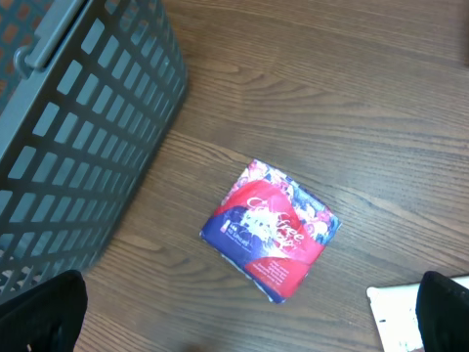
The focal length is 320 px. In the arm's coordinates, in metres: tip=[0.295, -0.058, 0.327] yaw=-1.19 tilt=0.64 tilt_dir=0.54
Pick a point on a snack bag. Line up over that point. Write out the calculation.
Snack bag: pixel (270, 229)
Where the gripper would land: (272, 247)
Gap right in the image ≈ -0.003 m
Gap up in the image ≈ 0.020 m
Image right, in the arm's axes = (cos(yaw), sin(yaw)) = (cos(-1.19), sin(-1.19)) = (0.372, -0.928)
Image up, in the arm's axes = (-sin(yaw), cos(yaw)) = (0.928, 0.372)
Move = gap right × image right + gap up × image up = -0.003 × (0.372, -0.928) + 0.020 × (0.928, 0.372) = (0.017, 0.010) m
Target = tip + move = (0.295, -0.058) + (0.017, 0.010) = (0.312, -0.048) m
Distance to move = √(0.017² + 0.010²) = 0.01972 m
Lined up to begin with (within 0.02 m)? 0.01972 < 0.02, so yes
